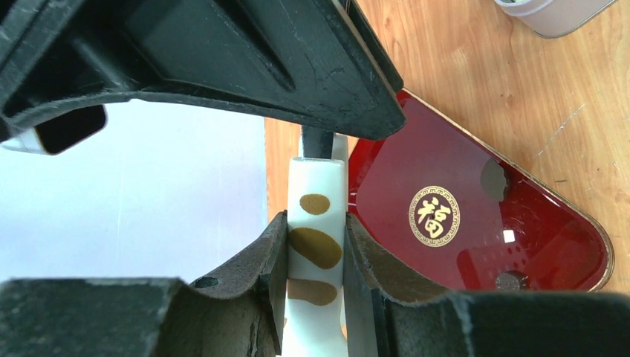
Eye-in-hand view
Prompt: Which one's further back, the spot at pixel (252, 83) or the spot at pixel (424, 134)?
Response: the spot at pixel (424, 134)

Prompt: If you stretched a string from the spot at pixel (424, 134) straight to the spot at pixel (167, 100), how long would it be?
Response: about 0.261 meters

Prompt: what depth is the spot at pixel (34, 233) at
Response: about 0.413 meters

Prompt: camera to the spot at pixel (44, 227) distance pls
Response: about 0.420 meters

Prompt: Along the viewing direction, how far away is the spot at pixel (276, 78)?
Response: about 0.094 meters

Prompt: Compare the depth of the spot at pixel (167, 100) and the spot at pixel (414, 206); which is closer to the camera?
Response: the spot at pixel (167, 100)

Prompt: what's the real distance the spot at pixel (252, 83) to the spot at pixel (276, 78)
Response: about 0.008 meters

